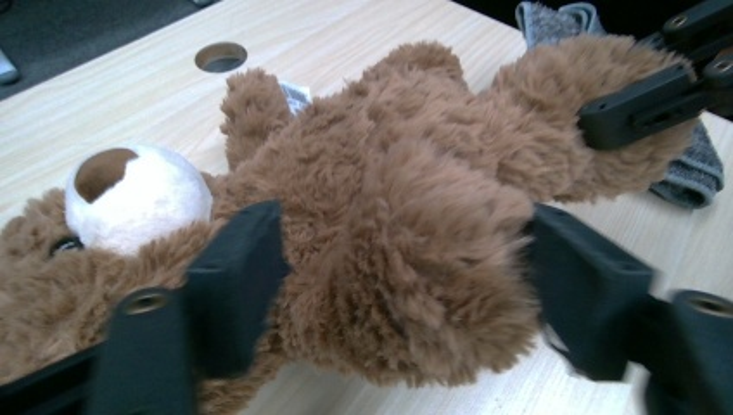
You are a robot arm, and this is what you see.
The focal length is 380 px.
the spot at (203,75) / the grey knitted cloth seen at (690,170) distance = 15.9 inches
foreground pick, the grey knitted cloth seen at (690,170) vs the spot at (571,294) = the spot at (571,294)
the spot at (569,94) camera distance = 6.4 inches
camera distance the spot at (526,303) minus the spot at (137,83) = -9.9 inches
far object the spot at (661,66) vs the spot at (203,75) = the spot at (203,75)
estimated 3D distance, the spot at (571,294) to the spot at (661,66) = 5.4 inches
